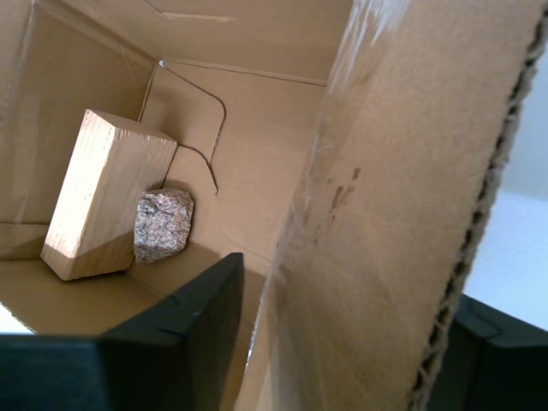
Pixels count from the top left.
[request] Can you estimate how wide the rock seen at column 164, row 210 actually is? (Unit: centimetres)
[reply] roughly 4.0 cm
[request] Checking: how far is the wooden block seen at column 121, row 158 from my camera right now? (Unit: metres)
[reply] Roughly 0.237 m.
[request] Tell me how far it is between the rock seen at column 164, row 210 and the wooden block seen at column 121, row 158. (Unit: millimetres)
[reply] Roughly 47 mm.
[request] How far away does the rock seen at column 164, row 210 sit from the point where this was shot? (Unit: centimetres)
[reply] The rock seen at column 164, row 210 sits about 25.4 cm away.
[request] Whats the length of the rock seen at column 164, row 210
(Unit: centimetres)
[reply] Maybe 5.7 cm.
